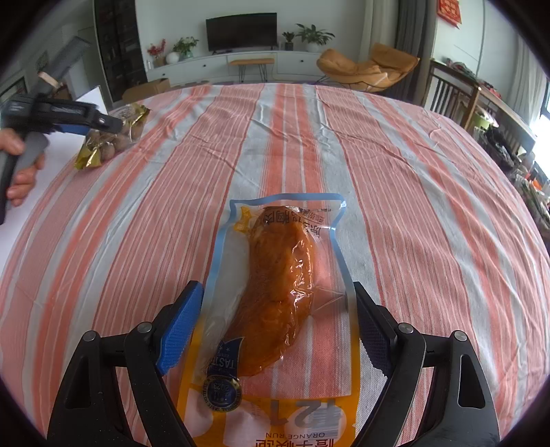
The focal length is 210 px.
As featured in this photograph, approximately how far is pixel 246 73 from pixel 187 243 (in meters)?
2.65

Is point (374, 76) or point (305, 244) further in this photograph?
point (374, 76)

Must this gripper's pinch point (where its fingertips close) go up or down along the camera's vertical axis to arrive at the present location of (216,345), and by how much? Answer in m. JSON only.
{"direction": "down", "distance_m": 0.027}

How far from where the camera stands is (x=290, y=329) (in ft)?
0.31

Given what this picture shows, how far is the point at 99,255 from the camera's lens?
0.13 m

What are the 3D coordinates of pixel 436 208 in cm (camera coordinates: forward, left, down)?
(16.0, -16.0, -2.0)

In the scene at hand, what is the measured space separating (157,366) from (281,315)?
6.1 centimetres

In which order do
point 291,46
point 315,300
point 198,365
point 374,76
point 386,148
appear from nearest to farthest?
point 198,365 → point 315,300 → point 386,148 → point 374,76 → point 291,46

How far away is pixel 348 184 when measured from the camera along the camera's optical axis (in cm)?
17.7

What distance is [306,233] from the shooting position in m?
0.12

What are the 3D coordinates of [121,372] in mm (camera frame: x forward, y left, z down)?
(82, 93, 88)

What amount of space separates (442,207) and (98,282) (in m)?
0.31

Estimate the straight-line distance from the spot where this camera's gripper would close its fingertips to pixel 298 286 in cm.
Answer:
2.7

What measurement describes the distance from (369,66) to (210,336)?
6.029 ft

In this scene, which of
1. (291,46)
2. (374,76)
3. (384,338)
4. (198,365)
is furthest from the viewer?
(291,46)

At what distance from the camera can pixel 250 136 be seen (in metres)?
0.23

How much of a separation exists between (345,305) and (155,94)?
2.89 m

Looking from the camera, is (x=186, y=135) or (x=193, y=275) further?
(x=186, y=135)

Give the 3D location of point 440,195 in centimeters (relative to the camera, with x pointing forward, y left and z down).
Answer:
(17.0, -17.7, -3.5)

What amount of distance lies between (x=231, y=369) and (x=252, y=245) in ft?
0.24

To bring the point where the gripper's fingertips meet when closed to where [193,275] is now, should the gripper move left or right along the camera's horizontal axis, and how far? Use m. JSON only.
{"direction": "left", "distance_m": 0.052}

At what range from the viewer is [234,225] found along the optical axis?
150 mm

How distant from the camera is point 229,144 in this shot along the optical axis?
0.719 ft

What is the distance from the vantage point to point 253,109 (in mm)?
284

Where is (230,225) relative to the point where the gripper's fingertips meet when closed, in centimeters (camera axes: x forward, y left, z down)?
(2.1, 3.1, -3.9)

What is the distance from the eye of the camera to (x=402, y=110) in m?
0.33
